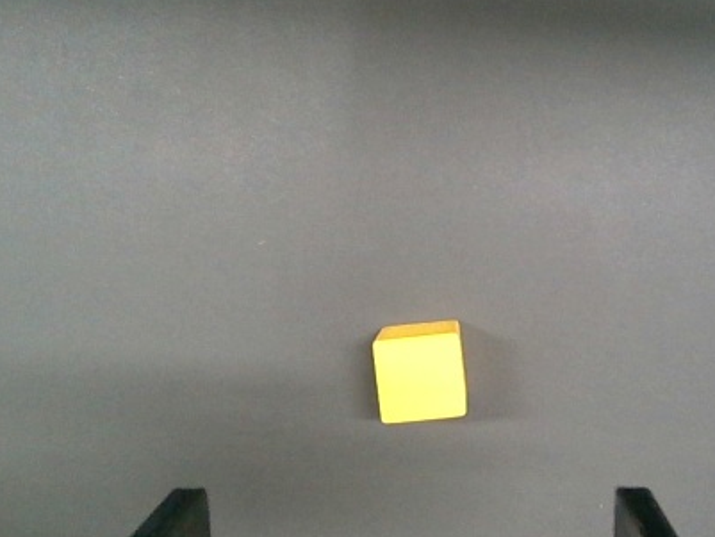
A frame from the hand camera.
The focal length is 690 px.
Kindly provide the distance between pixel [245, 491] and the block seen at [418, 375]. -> around 15.7 centimetres
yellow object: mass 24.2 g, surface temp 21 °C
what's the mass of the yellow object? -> Its mass is 24.2 g.
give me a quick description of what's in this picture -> A yellow block sits on a plain grey surface, with two dark gripper fingertips showing at the bottom edge.
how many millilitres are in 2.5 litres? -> There are 2500 millilitres in 2.5 litres.
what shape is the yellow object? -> It looks like a cube.
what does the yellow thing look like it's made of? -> It looks like painted wood, though it could be plastic.
